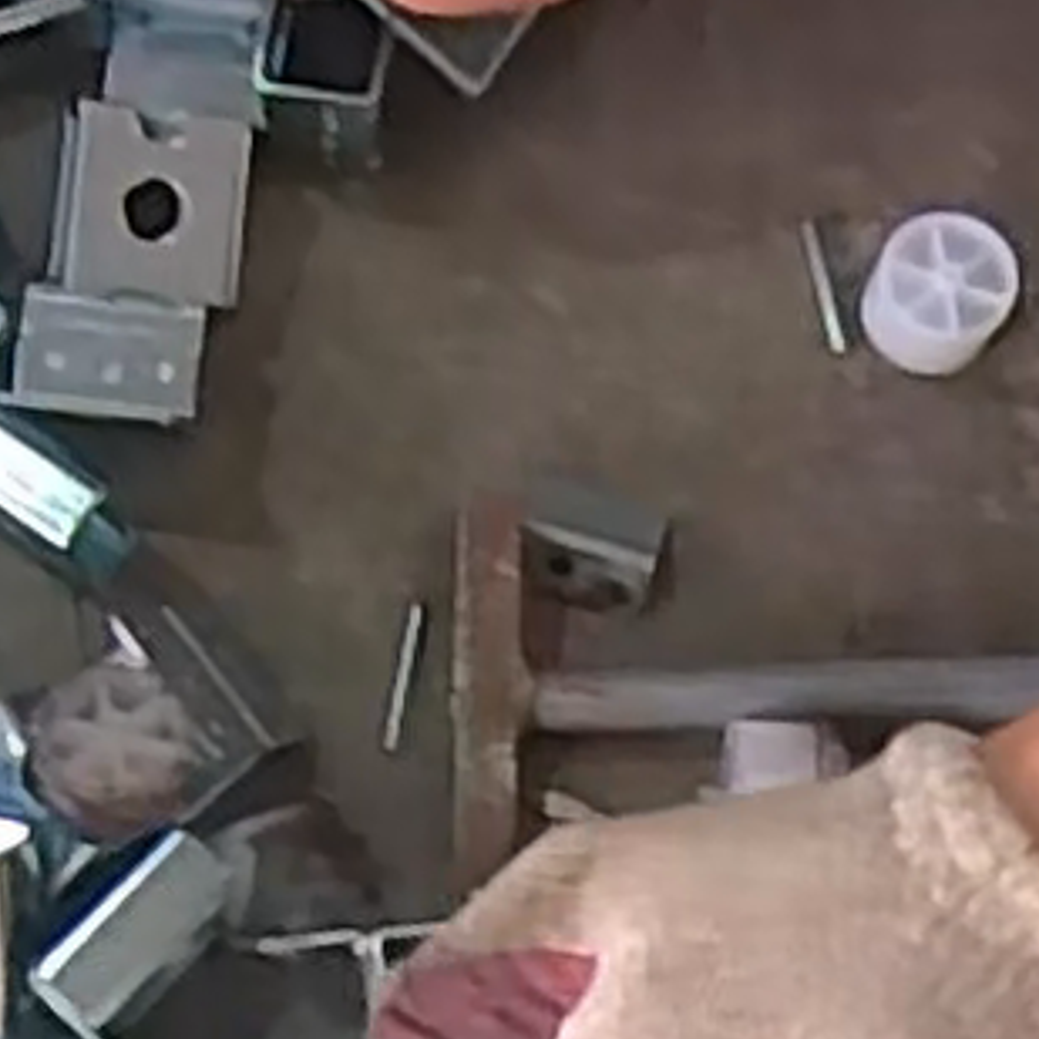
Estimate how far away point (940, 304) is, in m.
0.562
